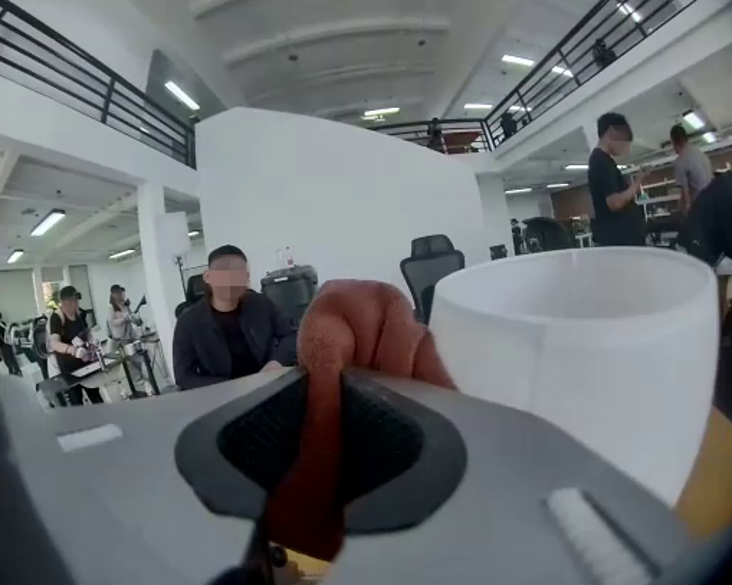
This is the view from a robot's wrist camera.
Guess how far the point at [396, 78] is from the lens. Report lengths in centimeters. 355.0cm.
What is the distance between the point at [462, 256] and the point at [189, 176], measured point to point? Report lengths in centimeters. 329.9cm.
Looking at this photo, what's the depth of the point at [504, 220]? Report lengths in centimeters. 424.6cm.
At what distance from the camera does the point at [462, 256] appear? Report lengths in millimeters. 1668mm.
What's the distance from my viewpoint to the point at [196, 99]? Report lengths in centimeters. 228.6cm.
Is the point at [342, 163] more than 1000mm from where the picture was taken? Yes.
